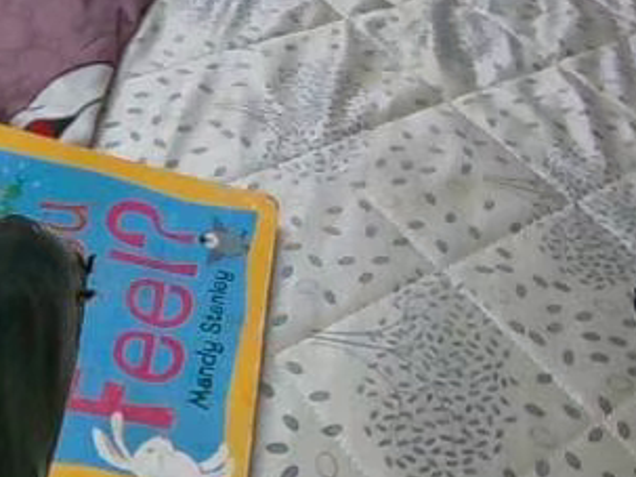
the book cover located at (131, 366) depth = 335mm
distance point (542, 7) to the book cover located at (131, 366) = 425mm
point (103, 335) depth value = 340mm
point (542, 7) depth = 614mm
